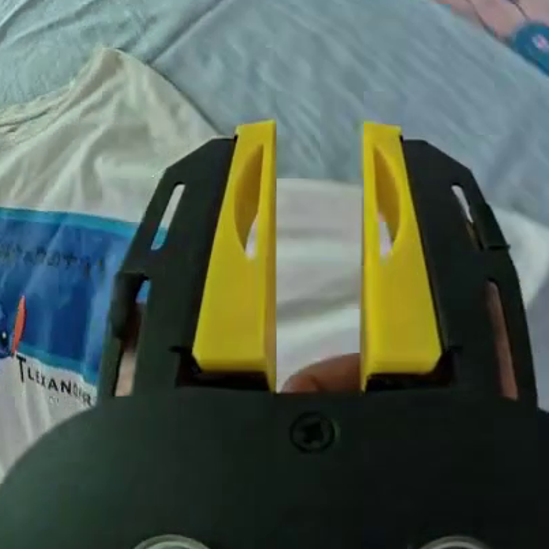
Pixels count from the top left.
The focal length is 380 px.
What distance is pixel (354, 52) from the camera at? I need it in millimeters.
Around 295 millimeters
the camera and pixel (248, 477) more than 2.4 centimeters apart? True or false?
True
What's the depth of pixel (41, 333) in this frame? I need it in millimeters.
Around 365 millimeters
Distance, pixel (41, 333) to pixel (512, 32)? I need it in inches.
Around 21.9 inches
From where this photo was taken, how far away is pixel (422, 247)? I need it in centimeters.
Around 7.8 centimeters
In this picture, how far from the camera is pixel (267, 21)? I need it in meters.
Around 0.317 meters
